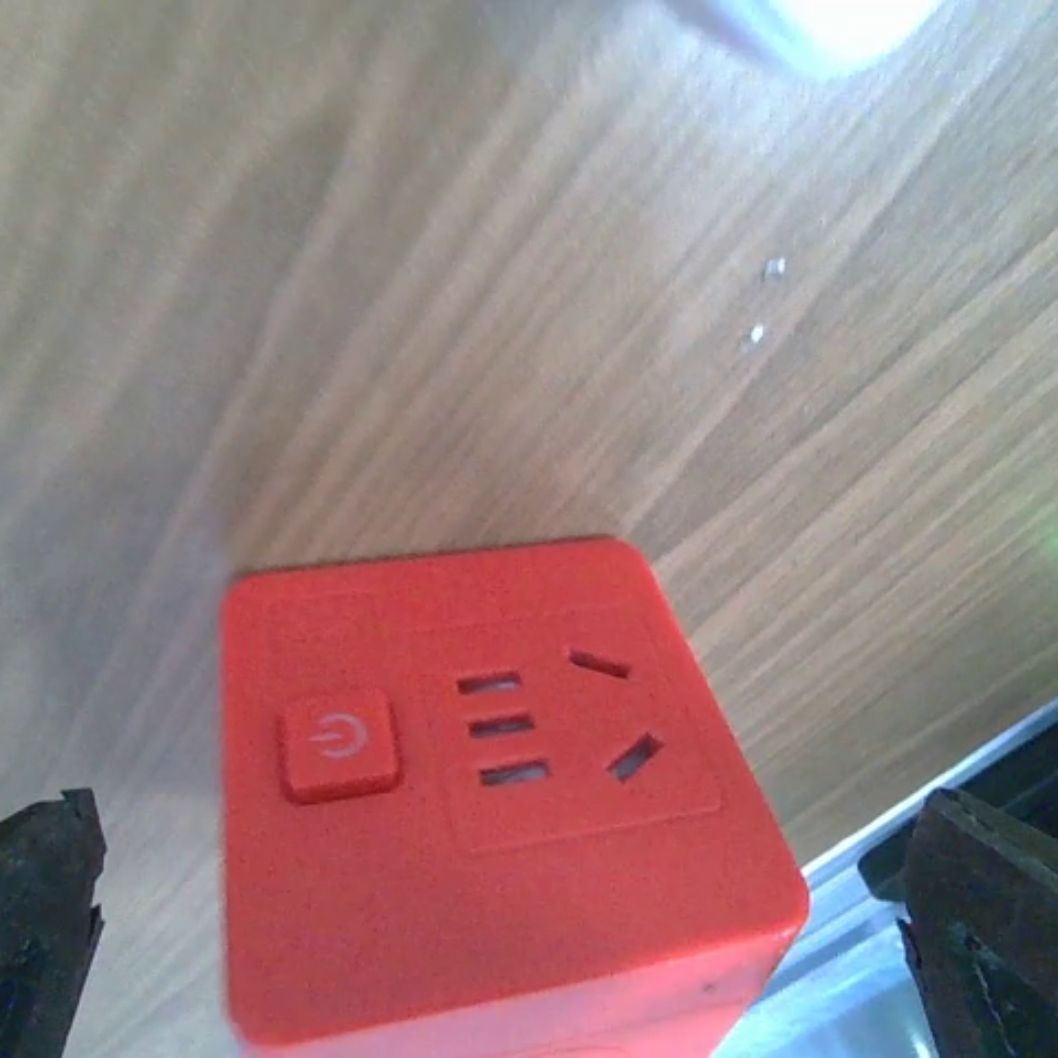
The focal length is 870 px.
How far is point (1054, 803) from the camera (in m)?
0.217
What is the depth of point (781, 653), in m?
0.161
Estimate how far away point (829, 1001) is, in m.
0.342
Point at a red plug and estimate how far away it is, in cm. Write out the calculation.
Location: (508, 847)
Opposite edges: (227, 803), (762, 797)
Span in pixels = √((762 − 227)² + (803 − 797)²) = 535 px
True span ≈ 5.8 cm
Distance from the camera = focal length × true span / span in pixels = 870 × 5.8 / 535 = 9.4 cm
